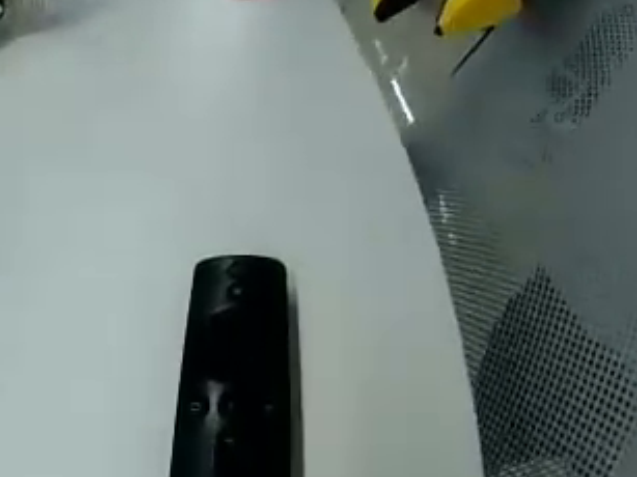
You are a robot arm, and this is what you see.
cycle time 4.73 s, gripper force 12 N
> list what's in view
I can see a black remote, a white surface, grey mesh material on the right, and a partly visible yellow and black item at the top.
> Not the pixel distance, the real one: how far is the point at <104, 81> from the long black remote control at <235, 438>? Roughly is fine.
13 inches.
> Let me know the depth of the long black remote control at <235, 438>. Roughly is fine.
5 inches.
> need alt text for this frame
A black remote control lies on a white surface with a curved edge, next to grey mesh material.
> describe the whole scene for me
A black remote lies on a smooth white surface and runs off the bottom of the frame. To the right, past the surface's curved edge, there is grey material with a mesh pattern. Something yellow with dark parts is partly visible at the top.
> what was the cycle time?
The cycle time was 4.73 s.
